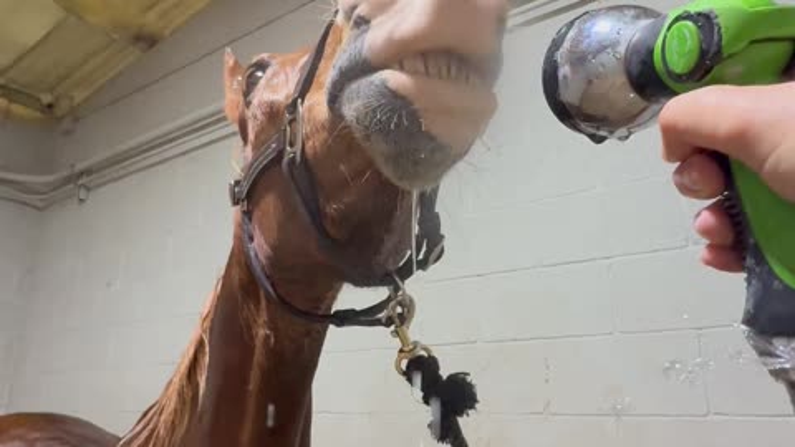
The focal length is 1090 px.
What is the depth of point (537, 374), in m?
1.708
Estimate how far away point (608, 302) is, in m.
1.643
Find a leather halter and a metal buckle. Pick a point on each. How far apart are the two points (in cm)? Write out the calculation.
Leather halter: at (312, 211), depth ≈ 113.5 cm
Metal buckle: at (403, 326), depth ≈ 117.3 cm
Gap in the image plane ≈ 15.6 cm
Depth gap = 117.3 - 113.5 = 3.8 cm
Distance = √(gap in the image plane² + depth gap²) = √(15.6² + 3.8²) = 16.1 cm
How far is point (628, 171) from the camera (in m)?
1.672
